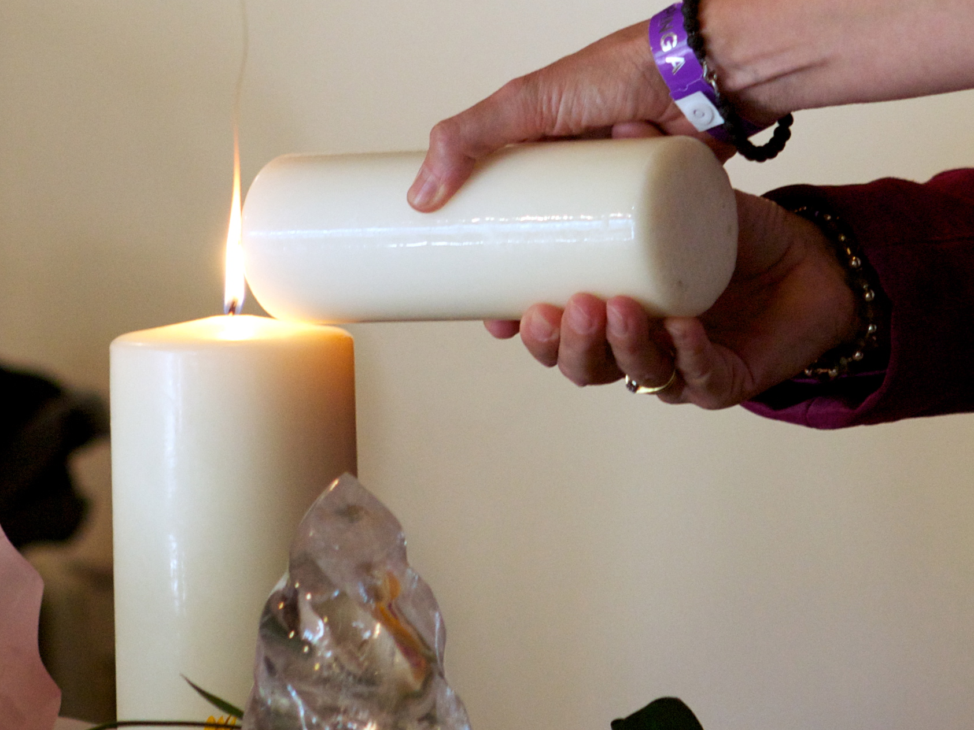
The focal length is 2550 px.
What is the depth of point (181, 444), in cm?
75.8
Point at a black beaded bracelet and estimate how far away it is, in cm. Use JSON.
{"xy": [720, 102], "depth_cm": 92.2}
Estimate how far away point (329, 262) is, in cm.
81.2
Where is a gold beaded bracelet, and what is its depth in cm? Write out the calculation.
Pixel: (860, 288)
Endpoints: (823, 203), (864, 370)
Size in pixels = sqrt((864 - 823)^2 + (370 - 203)^2) = 172 px
Actual size: about 6.8 cm
Distance from the camera = focal length * actual size / size in pixels = 2550 * 6.8 / 172 = 100.8 cm
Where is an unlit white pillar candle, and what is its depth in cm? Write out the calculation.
Pixel: (494, 231)
Endpoints: (244, 245), (735, 221)
Size in pixels = sqrt((735 - 244)^2 + (245 - 221)^2) = 492 px
Actual size: about 15.4 cm
Distance from the camera = focal length * actual size / size in pixels = 2550 * 15.4 / 492 = 79.8 cm
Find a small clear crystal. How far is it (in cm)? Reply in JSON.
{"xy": [367, 697], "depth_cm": 65.5}
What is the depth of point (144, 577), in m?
0.770
